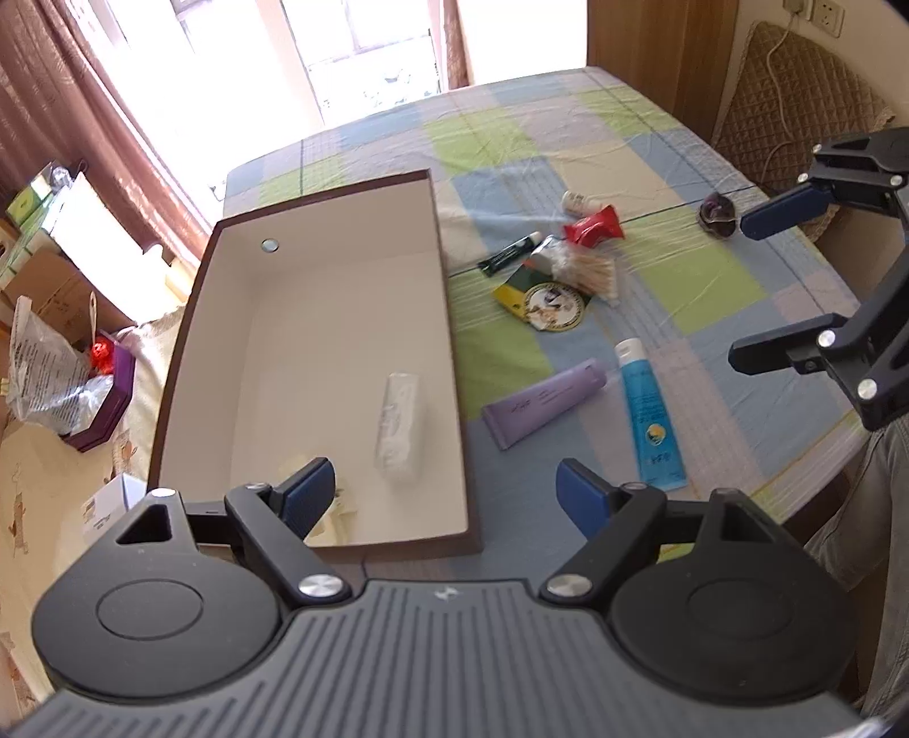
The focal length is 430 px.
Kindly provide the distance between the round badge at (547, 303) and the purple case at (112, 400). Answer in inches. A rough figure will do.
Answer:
38 in
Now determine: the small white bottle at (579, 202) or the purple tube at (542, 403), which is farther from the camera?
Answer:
the small white bottle
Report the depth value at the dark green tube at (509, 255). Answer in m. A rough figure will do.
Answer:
0.47 m
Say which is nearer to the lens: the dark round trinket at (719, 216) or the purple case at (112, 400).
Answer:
the dark round trinket
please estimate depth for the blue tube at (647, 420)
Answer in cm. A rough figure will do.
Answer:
34 cm
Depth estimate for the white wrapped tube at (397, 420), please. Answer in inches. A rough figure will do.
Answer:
13 in
